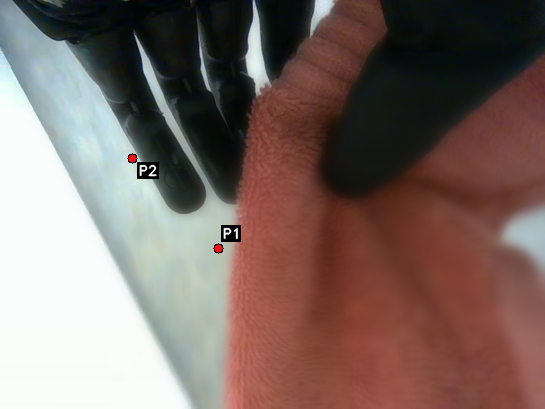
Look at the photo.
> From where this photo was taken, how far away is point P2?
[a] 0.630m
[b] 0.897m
a
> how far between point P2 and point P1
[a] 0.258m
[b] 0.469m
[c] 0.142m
a
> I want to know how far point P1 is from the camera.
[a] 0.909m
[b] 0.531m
b
